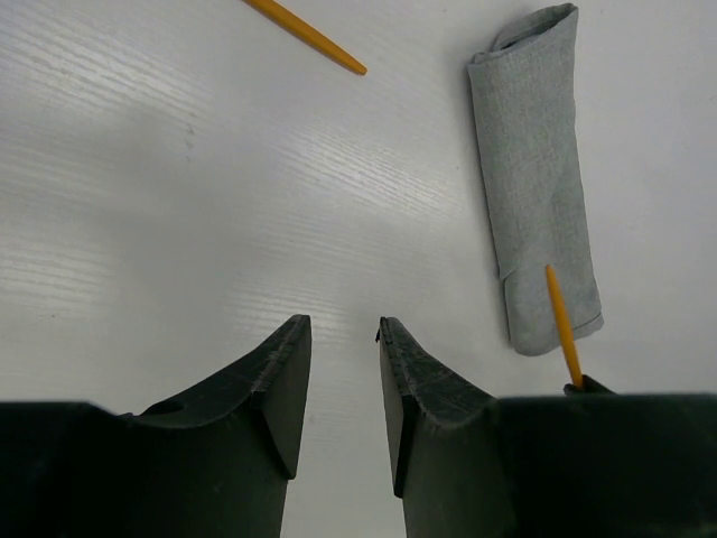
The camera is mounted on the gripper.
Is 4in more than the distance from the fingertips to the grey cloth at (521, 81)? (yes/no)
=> no
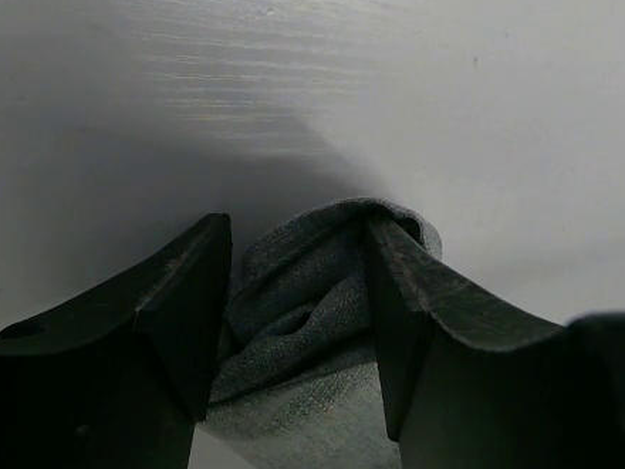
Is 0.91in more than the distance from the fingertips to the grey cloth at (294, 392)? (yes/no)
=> no
